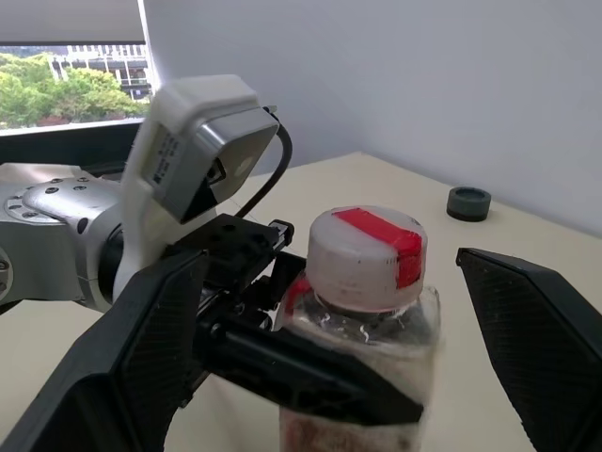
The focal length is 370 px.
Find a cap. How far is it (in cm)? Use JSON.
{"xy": [367, 253], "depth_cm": 10.0}
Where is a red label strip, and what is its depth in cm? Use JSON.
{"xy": [406, 242], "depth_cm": 10.4}
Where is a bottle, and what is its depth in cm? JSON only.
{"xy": [360, 301], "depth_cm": 10.6}
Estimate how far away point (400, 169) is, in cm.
75.1
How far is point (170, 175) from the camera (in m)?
0.11
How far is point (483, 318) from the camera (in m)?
0.09
